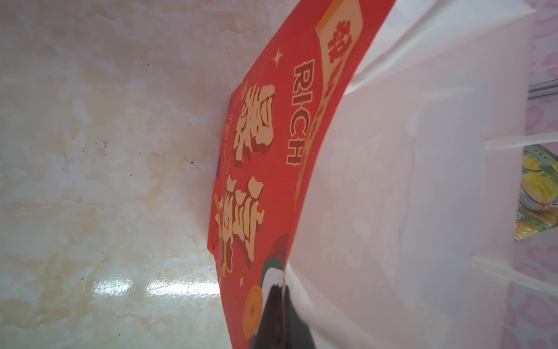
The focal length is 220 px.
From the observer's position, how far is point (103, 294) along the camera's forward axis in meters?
0.26

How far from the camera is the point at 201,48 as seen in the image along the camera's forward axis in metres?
0.30

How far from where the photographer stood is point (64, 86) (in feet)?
0.80

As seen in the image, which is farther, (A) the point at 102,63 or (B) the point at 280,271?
(A) the point at 102,63

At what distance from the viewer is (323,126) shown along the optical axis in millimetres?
79

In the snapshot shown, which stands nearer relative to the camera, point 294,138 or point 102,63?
point 294,138

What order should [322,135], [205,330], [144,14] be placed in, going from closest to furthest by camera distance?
[322,135] → [144,14] → [205,330]

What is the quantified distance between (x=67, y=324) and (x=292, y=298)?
1.040ft

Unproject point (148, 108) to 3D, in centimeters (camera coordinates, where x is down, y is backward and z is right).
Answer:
(-7.8, -27.7, -16.4)

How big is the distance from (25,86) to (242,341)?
32.0 cm

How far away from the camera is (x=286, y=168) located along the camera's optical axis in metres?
0.10

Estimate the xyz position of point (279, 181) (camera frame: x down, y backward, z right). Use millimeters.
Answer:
(3, -99, 0)

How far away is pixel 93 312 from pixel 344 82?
353 mm

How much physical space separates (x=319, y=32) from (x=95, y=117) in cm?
28.2

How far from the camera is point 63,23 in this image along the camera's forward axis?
242mm

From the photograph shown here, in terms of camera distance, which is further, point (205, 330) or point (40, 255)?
point (205, 330)

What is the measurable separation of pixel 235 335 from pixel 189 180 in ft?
0.70

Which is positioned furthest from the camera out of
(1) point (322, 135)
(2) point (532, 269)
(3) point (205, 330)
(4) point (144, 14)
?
(2) point (532, 269)

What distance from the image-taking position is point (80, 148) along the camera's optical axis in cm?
25.0

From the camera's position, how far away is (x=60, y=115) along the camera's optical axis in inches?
9.55

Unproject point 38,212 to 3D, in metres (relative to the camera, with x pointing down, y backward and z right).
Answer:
(0.038, -0.237, -0.259)

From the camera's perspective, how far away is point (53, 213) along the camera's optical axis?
24.2cm

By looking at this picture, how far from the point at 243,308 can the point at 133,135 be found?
0.25 meters
